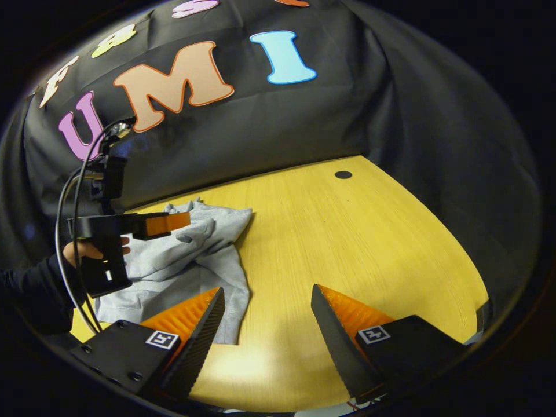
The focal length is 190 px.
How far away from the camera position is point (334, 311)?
0.098 meters

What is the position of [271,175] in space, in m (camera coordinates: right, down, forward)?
(-0.021, -0.135, 0.663)

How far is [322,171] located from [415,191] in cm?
49.7

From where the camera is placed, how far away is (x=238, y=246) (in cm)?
39.5

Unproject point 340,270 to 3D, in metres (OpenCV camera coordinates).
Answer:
(0.108, 0.118, 0.286)

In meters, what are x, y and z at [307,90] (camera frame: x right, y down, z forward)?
(0.105, -0.442, 0.494)

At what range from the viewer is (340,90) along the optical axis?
488 mm

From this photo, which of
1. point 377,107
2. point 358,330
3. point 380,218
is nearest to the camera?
point 358,330

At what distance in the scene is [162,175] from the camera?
61.1 centimetres

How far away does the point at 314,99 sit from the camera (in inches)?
20.25

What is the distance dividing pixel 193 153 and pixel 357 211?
56.3 centimetres

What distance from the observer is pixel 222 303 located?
127 millimetres

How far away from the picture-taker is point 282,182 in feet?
1.991

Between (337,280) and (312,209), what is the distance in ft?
0.725

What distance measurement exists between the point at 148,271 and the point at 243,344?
27.2 cm

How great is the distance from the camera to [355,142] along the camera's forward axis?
0.620 meters

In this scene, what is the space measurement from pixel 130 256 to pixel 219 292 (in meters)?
0.395

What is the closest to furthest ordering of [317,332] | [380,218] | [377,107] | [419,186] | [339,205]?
1. [317,332]
2. [380,218]
3. [339,205]
4. [377,107]
5. [419,186]

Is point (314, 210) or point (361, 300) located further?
point (314, 210)

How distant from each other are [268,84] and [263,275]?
2.020ft

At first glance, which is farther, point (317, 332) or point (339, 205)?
point (339, 205)

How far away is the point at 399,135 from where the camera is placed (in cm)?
57.7

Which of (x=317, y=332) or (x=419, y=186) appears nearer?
(x=317, y=332)
